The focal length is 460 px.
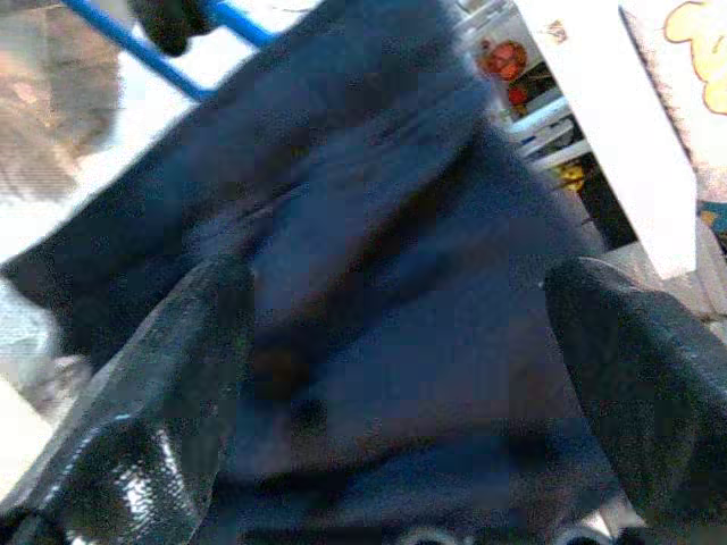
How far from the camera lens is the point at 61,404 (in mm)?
693

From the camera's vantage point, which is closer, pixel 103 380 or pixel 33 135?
pixel 103 380

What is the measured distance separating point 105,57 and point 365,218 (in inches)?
40.60

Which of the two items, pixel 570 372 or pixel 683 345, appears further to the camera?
pixel 570 372

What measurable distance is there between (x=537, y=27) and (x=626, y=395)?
636mm

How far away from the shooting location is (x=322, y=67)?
10.4 centimetres

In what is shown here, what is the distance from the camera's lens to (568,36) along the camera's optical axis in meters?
0.580

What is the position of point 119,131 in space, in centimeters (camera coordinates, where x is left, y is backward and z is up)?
(46.9, -88.2, 26.3)

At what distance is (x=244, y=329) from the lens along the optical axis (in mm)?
85

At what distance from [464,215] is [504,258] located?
0.58 inches

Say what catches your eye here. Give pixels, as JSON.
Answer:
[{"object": "navy cloth", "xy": [386, 261]}]

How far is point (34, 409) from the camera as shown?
0.673 meters

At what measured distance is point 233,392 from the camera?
3.07 inches

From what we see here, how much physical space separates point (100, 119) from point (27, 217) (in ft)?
0.778

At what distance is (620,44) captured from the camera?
0.803 metres

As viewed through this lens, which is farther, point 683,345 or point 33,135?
point 33,135

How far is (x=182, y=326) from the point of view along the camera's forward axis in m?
0.068

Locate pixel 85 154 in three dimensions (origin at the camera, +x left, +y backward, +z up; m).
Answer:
(0.505, -0.832, 0.205)
